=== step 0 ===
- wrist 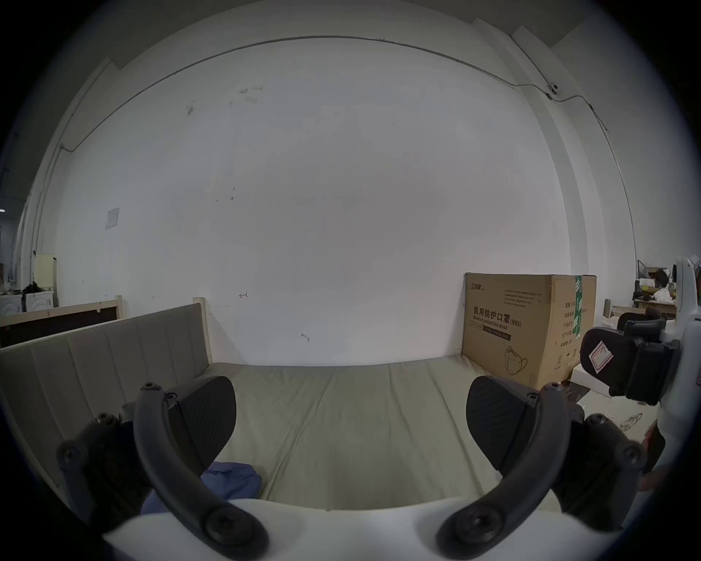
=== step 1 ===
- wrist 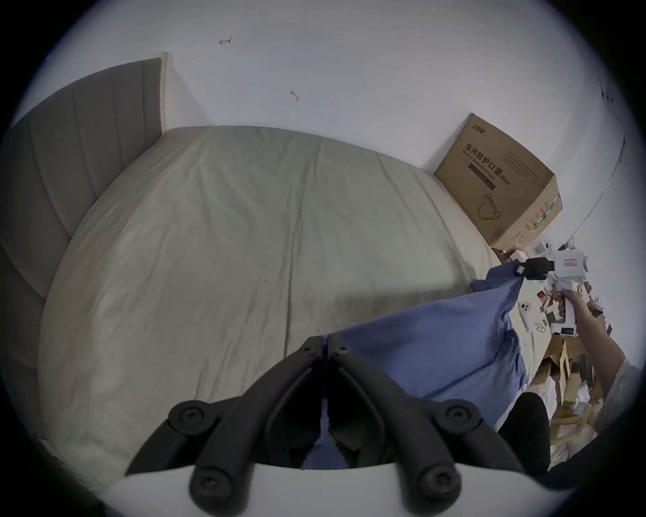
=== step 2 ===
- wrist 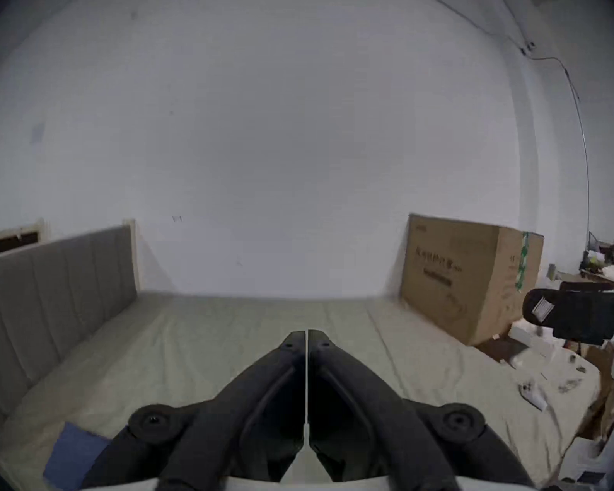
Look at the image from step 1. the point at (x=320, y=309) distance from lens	28.1 cm.
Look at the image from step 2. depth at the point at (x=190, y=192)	95.0 cm.
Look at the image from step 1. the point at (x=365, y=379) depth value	6.6 cm.
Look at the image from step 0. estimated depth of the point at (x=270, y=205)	101.5 cm.
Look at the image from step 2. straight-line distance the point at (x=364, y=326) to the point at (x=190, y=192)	101.3 cm.
